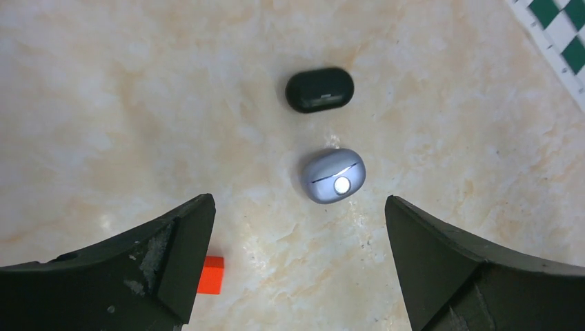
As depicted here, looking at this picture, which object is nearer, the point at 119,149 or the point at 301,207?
the point at 119,149

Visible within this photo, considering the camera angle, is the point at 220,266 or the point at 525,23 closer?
the point at 220,266

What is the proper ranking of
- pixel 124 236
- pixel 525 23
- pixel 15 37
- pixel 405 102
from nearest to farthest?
pixel 124 236 → pixel 15 37 → pixel 405 102 → pixel 525 23

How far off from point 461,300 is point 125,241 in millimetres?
95

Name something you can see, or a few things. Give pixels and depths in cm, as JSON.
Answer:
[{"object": "red block", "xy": [215, 274], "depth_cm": 26.1}, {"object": "chessboard", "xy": [562, 27], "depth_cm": 36.1}, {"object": "charging case", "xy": [319, 89], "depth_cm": 27.4}]

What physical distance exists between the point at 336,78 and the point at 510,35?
236 mm

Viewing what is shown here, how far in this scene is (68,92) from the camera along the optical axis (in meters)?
0.248

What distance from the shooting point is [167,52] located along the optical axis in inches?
10.38

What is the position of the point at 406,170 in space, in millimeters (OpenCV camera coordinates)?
(119, 6, 325)

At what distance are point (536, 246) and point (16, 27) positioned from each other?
58.6 cm

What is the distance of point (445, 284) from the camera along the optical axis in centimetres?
8.7

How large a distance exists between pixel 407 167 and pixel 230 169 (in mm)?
188

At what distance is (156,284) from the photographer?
0.299ft

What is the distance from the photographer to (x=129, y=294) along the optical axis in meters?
0.077

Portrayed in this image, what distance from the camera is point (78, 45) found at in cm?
24.8

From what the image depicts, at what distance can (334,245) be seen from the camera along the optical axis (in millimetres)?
311

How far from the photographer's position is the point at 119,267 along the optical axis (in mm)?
73

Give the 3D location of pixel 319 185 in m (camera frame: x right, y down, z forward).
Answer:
(0.021, 0.018, 0.274)
